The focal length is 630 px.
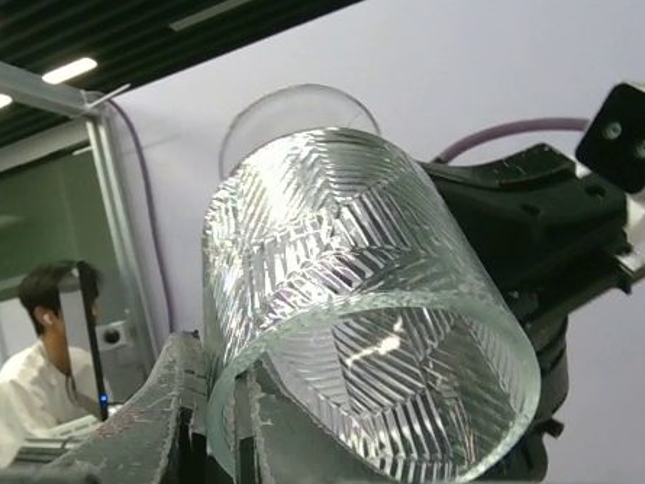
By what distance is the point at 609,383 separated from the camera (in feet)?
2.496

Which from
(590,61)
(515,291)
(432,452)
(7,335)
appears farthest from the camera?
(7,335)

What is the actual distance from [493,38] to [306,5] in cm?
264.7

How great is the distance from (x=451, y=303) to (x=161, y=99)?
84.8cm

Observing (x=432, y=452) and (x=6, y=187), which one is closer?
(x=432, y=452)

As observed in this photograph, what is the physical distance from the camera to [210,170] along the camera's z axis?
2.887 feet

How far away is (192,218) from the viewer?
0.887 meters

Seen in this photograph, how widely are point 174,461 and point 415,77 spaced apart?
78.5 centimetres

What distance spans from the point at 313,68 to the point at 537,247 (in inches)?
25.31

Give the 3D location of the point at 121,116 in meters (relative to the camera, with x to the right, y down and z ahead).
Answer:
(-0.298, -0.186, 0.902)

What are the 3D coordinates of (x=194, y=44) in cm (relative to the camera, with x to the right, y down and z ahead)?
(-67.1, -103.5, 324.4)

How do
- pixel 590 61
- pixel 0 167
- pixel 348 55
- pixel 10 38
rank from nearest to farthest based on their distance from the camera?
pixel 590 61 < pixel 348 55 < pixel 10 38 < pixel 0 167

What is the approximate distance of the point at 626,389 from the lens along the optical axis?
75.7cm

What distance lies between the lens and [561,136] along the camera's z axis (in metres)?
0.765

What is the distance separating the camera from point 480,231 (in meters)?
0.246

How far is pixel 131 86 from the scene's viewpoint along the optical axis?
332.0 cm

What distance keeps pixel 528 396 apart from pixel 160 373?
0.260 ft

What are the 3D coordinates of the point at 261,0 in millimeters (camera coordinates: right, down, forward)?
(-302, -1170, 3051)

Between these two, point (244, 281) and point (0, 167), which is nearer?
point (244, 281)

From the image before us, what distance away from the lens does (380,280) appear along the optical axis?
12.3cm

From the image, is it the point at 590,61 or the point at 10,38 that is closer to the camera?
the point at 590,61

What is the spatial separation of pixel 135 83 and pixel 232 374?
11.753ft

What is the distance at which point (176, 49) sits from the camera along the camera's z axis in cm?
325.2
